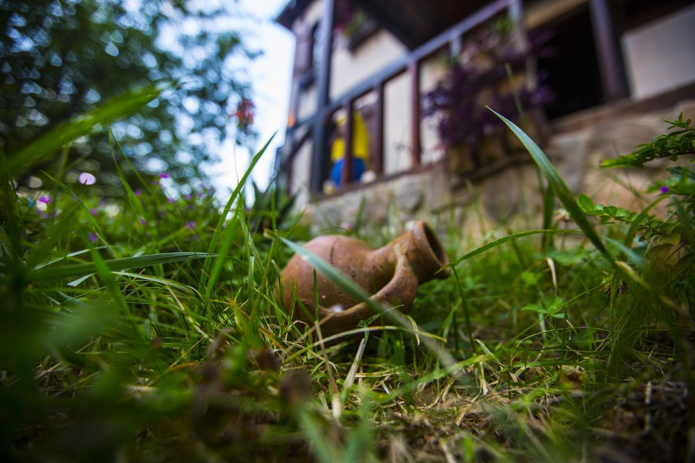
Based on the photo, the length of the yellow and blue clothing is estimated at 75 cm.
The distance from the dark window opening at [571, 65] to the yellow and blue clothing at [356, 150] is 256 cm.
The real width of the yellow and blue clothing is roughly 37 cm.
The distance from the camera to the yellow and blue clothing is 348 cm.
